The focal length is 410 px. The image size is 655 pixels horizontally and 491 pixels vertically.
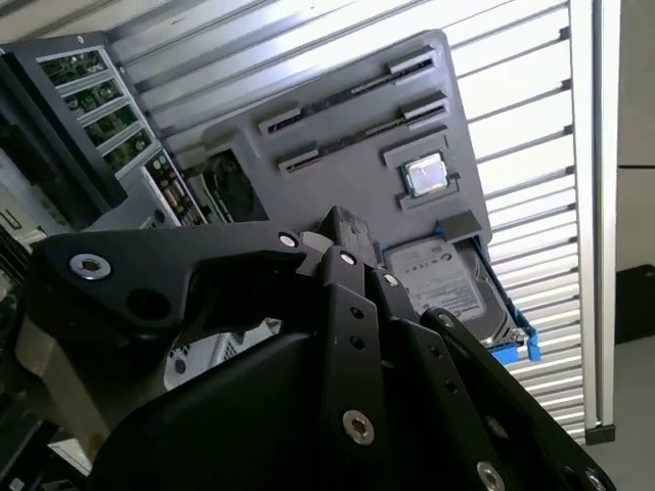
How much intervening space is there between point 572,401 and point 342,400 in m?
0.604

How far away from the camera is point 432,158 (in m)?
0.344

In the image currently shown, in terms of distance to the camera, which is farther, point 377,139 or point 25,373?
point 377,139

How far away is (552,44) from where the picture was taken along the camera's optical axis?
0.315 m

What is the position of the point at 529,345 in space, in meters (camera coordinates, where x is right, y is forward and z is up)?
(0.134, 0.264, -0.066)

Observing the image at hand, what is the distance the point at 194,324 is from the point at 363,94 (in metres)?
0.281

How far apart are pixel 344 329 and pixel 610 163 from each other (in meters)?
0.390

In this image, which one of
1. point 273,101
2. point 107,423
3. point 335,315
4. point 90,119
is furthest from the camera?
point 273,101

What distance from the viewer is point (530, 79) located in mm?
329

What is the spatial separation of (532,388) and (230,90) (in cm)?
50.8

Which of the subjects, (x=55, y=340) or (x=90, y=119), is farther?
(x=90, y=119)

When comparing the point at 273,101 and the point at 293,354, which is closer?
the point at 293,354

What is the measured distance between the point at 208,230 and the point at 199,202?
0.304 m

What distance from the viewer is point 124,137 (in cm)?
29.9

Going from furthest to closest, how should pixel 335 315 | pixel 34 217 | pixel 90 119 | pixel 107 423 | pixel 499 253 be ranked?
pixel 499 253
pixel 90 119
pixel 34 217
pixel 335 315
pixel 107 423

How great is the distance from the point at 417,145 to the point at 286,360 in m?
0.296

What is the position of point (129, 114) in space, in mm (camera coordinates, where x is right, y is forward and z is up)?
(-153, 313, 102)

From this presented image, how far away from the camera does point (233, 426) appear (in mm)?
61

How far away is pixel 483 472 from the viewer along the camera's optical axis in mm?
64

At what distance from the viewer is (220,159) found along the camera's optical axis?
12.02 inches

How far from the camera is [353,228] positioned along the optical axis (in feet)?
0.497

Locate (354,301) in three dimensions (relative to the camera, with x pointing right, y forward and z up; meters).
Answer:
(0.007, 0.097, -0.013)

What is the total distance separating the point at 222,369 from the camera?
0.071 m
